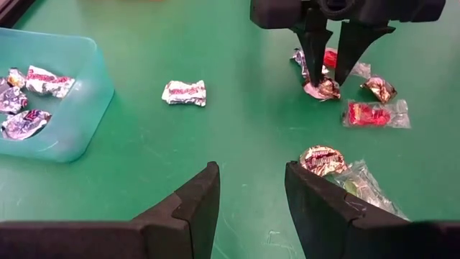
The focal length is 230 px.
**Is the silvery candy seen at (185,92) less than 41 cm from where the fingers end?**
Yes.

